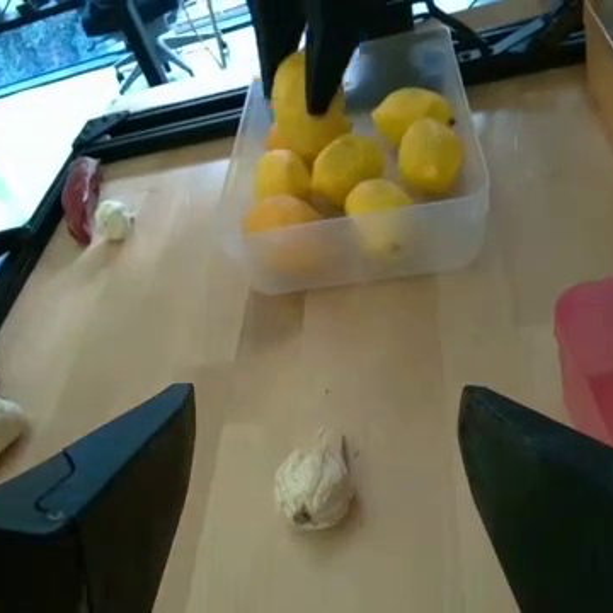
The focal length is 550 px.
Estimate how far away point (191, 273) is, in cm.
46.9
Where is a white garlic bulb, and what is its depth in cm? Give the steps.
Location: (314, 481)
Endpoints: (306, 448), (321, 528)
Apparent size = √((321 − 306)² + (528 − 448)²) = 81 px
True size ≈ 4.0 cm
Depth = focal length × true size ÷ apparent size = 550 × 4.0 ÷ 81 = 27.2 cm
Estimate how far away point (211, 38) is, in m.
2.892
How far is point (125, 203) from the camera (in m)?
0.576
